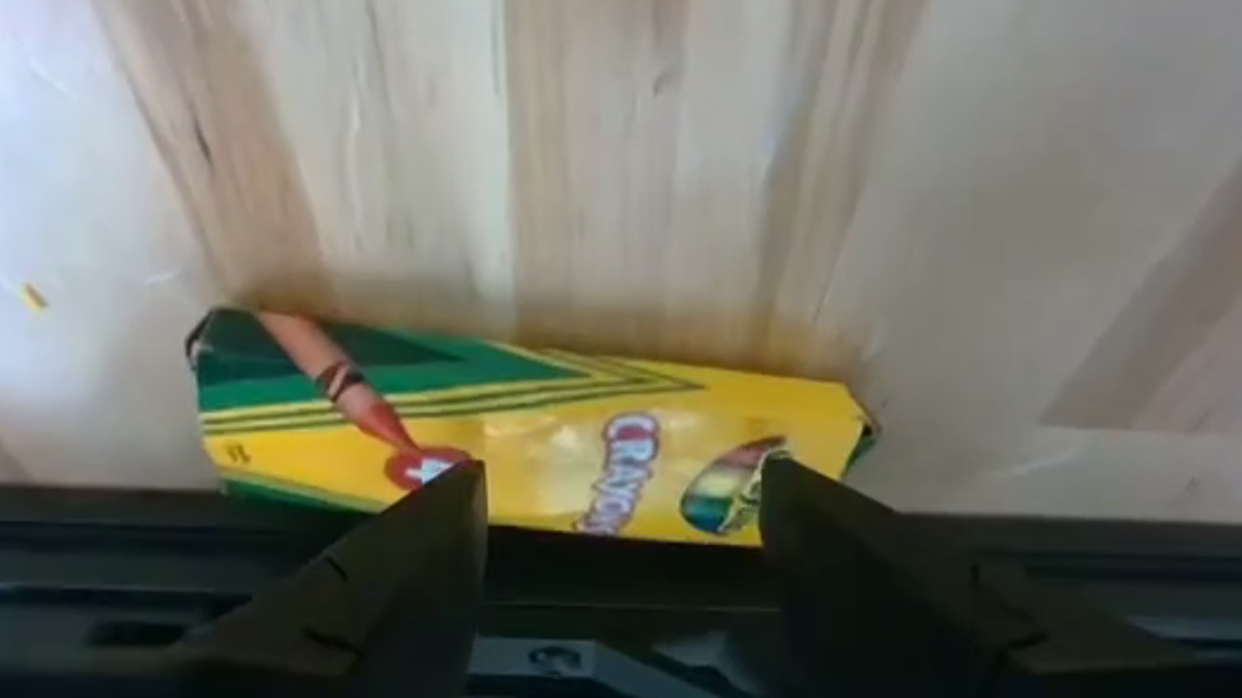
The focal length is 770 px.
Work out how long the crayon box is. Report lengths in cm. No need to be exact. Tell me briefly. It's about 10cm long.
How far back from the lens is the crayon box? Report lengths in cm. No need to be exact. Tell me briefly. The camera is 11cm from the crayon box.
